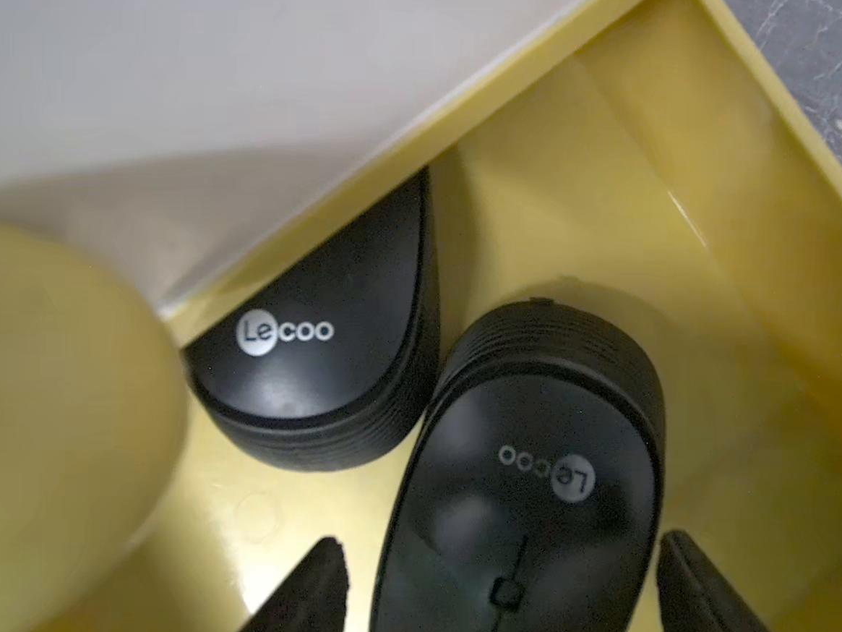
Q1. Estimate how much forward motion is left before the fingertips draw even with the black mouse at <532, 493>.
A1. 0.006 meters ahead.

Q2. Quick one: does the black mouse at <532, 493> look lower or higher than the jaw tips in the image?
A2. In the image, the black mouse at <532, 493> appears higher than the jaw tips.

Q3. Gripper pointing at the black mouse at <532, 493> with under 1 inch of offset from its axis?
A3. yes

